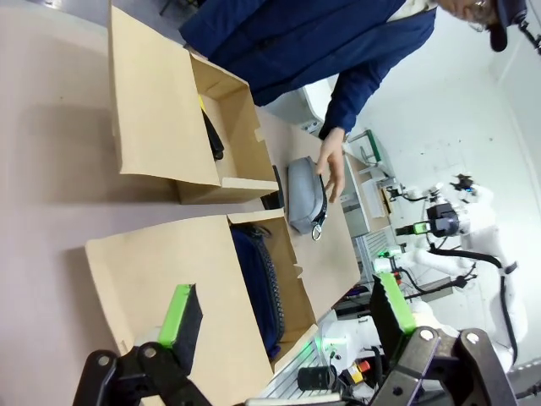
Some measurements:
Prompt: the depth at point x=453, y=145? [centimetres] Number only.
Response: 284

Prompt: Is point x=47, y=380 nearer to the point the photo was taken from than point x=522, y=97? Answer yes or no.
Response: Yes.

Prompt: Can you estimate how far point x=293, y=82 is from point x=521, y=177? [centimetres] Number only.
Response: 308

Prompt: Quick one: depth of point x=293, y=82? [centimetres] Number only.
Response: 78

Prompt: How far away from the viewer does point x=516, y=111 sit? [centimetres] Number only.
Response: 242

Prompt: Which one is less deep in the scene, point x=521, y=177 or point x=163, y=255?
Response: point x=163, y=255

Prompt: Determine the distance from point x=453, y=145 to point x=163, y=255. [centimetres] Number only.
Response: 335

